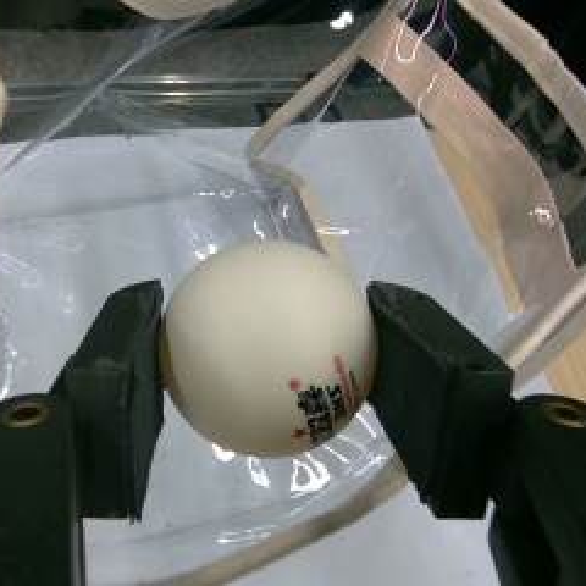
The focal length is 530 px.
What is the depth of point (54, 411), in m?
0.07
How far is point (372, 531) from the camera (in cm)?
29.3
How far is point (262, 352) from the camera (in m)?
0.08
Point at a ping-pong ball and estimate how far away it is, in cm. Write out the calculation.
Position in the image: (267, 330)
Endpoints: (267, 242), (267, 455)
Size in the image = 455 - 242 = 213 px
True size ≈ 3.6 cm
Depth = focal length × true size / size in the image = 530 × 3.6 / 213 = 9.0 cm
